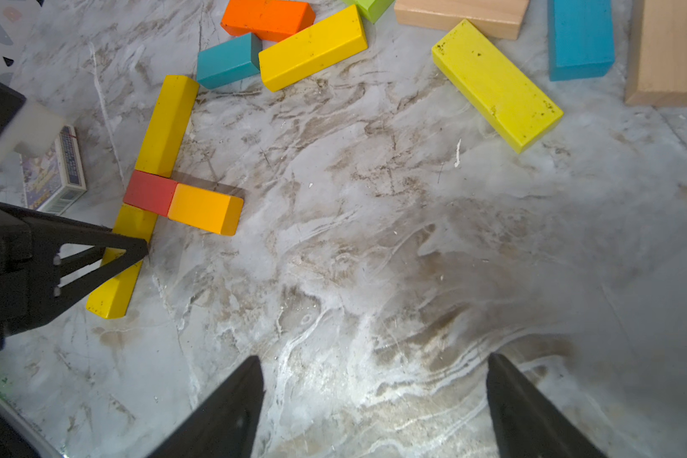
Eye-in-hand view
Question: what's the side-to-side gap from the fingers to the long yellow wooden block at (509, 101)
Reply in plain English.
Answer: Looks like 0.080 metres right.

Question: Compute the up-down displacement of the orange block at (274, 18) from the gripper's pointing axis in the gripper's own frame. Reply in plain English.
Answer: Around 0.116 metres up, I think.

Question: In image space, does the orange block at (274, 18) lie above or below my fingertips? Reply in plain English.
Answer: The orange block at (274, 18) appears above the fingertips in the photo.

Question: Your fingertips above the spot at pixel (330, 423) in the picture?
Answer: Yes.

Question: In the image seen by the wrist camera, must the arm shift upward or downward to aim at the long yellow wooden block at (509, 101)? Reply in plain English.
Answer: Up.

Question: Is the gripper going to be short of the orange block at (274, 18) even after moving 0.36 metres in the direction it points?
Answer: No.

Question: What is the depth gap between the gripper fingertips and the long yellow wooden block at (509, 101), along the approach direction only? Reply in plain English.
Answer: 0.120 metres in the pointing direction.

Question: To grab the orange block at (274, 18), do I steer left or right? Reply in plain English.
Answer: Left, as far as I can tell.

